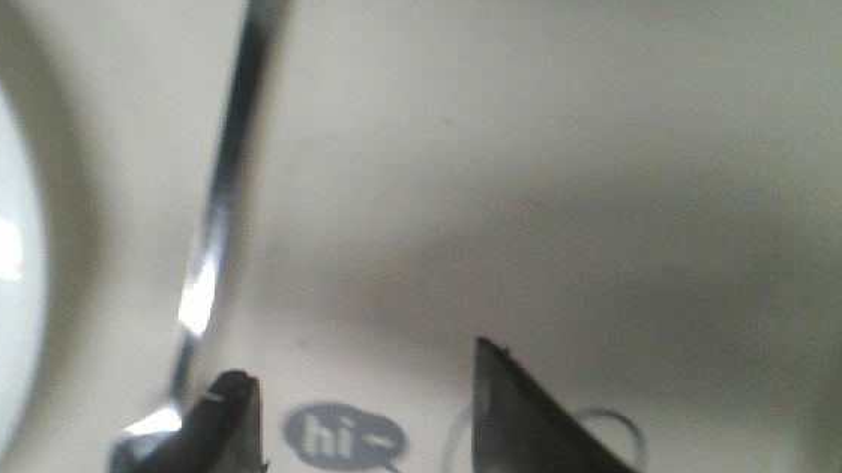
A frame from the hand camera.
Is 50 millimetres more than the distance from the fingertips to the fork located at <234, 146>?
no
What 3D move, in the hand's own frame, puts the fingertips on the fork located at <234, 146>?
left by 32 millimetres, up by 26 millimetres, forward by 71 millimetres
